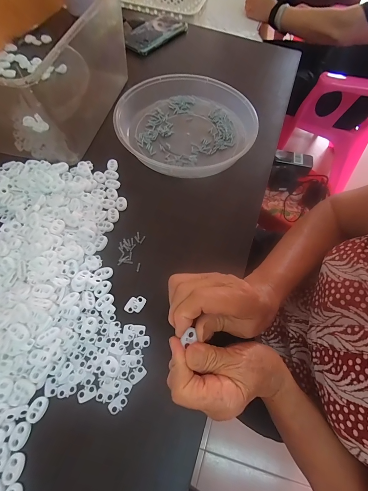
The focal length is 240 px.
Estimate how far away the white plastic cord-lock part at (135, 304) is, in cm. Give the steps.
Endpoints: (141, 296), (129, 313)
True span ~ 2.6 cm
Span in pixels = sqrt((141 - 129)**2 + (313 - 296)**2) = 21 px
Depth = focal length * true span / span in pixels = 240 * 2.6 / 21 = 29.7 cm
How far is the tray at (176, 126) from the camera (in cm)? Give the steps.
Endpoints: (113, 126), (258, 126)
True span ~ 25.4 cm
Span in pixels = 258 - 113 = 145 px
Depth = focal length * true span / span in pixels = 240 * 25.4 / 145 = 42.0 cm
